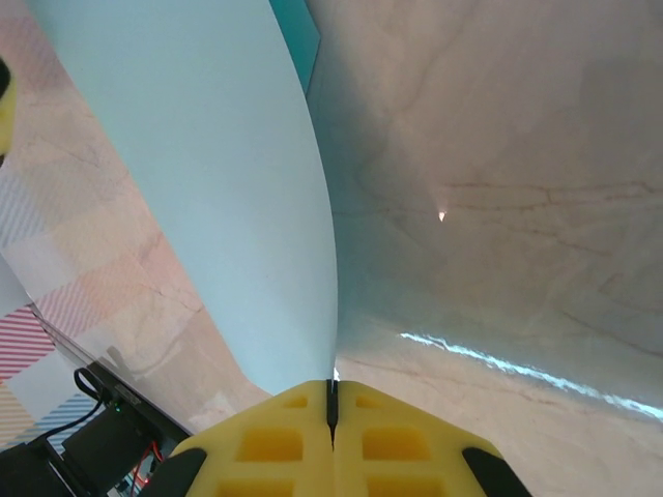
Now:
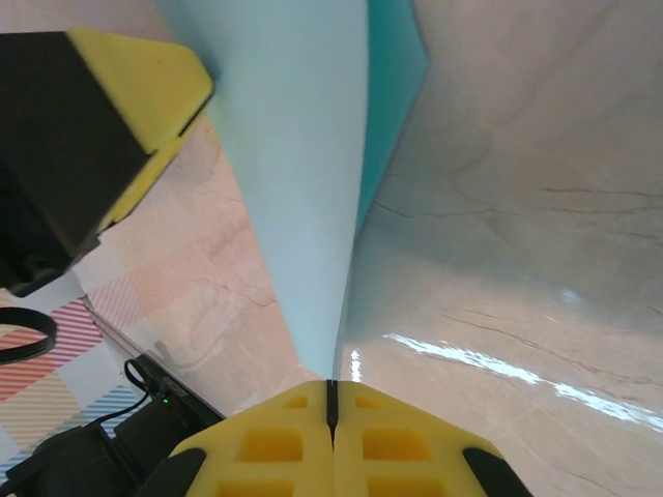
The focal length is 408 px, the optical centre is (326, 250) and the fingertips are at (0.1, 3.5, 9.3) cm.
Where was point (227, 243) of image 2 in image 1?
[154, 247]
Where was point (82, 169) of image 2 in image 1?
out of view
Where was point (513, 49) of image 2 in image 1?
[401, 28]
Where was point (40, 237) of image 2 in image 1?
out of view
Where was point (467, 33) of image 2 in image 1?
[354, 10]
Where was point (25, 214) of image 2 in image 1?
out of view
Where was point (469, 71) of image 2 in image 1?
[361, 54]
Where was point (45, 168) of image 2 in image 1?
out of view
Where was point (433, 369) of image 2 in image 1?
[362, 373]
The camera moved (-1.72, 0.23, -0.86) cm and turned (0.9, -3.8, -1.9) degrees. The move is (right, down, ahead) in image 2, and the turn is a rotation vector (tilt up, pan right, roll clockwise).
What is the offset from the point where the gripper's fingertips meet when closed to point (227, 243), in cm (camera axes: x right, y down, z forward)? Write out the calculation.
Match in image 1: (154, 247)
Lens distortion: small
Without the rotation = (154, 247) rotated by (-0.9, 3.8, 1.9) degrees = (185, 248)
Parallax in x = 185 - 227 = -42 px
Pixels from centre = 185 - 326 = -141 px
Depth = (focal length * move right - pixels from centre * move ahead) / parallax = (408 * (-1.72) - (-141) * (-0.86)) / (-42) = (-701.76 - 121.26) / (-42) = -823.02 / (-42) = 19.6 cm
Right of the camera = (x - centre x) * depth / focal length = (227 - 326) * 19.6 / 408 = -4.8 cm
Down from the camera = (y - centre y) * depth / focal length = (243 - 250) * 19.6 / 408 = -0.3 cm
From the fingertips = (right, down, depth) - fingertips = (-4.8, -0.3, 19.6) - (0.1, 3.5, 9.3) = (-4.9, -3.8, 10.3) cm
Between the fingers? no
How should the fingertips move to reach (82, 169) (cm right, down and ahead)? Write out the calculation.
Match in image 1: out of view, so can't triangulate
Estimated depth ≈ 10.8 cm
Right of the camera = (x - centre x) * depth / focal length = (82 - 326) * 10.8 / 408 = -6.5 cm
Down from the camera = (y - centre y) * depth / focal length = (169 - 250) * 10.8 / 408 = -2.1 cm
From the fingertips = (right, down, depth) - fingertips = (-6.5, -2.1, 10.8) - (0.1, 3.5, 9.3) = (-6.6, -5.6, 1.5) cm
Between the fingers? no
